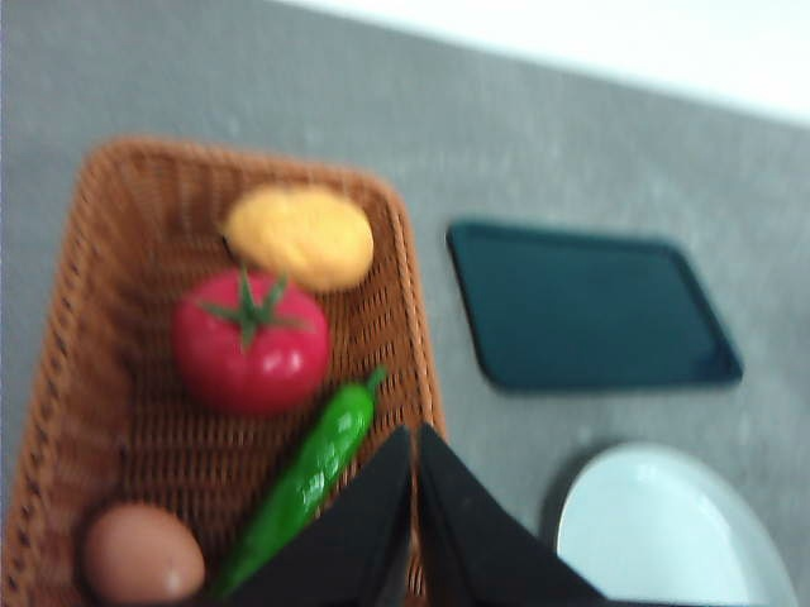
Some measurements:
Question: After a horizontal flip of the image, would the green pepper near (308, 476) sit on the left side of the brown egg near (142, 554)?
[A] no
[B] yes
Answer: B

Question: If a box is put right beside the green pepper near (308, 476) on its right-hand side in the picture, is it horizontally closer to the brown egg near (142, 554) than the green pepper near (308, 476) is?
[A] yes
[B] no
Answer: B

